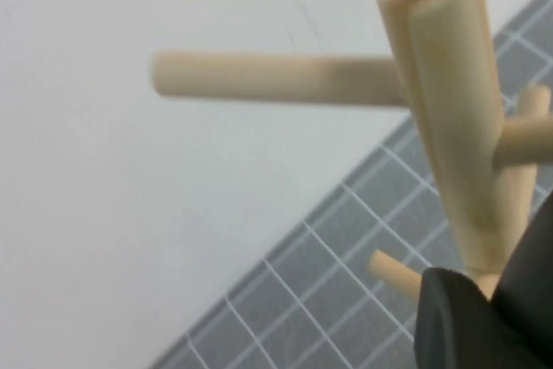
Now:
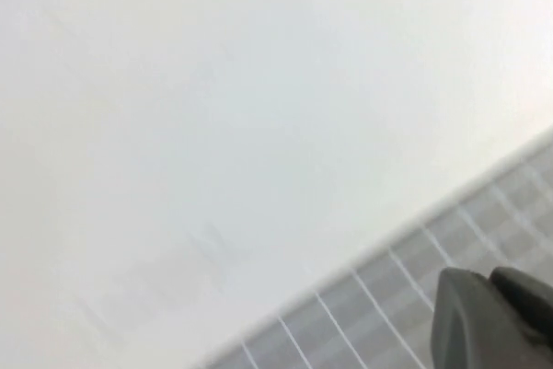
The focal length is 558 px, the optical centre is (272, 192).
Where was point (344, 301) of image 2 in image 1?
[529, 27]
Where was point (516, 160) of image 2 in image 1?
out of view
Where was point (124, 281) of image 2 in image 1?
[272, 8]
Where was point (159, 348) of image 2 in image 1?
[328, 118]
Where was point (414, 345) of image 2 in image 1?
out of view
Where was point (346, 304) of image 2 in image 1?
[532, 29]
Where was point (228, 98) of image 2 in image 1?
out of view
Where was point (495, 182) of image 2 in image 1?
out of view
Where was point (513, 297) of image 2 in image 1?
on the gripper
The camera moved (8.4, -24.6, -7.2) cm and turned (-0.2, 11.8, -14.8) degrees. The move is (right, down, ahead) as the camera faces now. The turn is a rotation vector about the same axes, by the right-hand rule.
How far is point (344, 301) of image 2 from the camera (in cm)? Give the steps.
Same point in image 1: (529, 27)
Lens distortion: small
Without the rotation = (529, 27) rotated by (0.2, -11.8, 14.8) degrees = (432, 89)
Shift in y = 89 − 301 = -212 px
Pixels from centre = 89 − 192 = -103 px
Depth = (focal length × move down − pixels from centre × move ahead) / shift = (558 × (-24.6) − (-103) × (-7.2)) / (-212) = (-13726.8 − 741.6) / (-212) = -14468.4 / (-212) = 68.2 cm
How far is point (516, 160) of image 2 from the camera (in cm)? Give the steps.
Same point in image 1: out of view, so can't triangulate
Depth by eye ≈ 74.2 cm
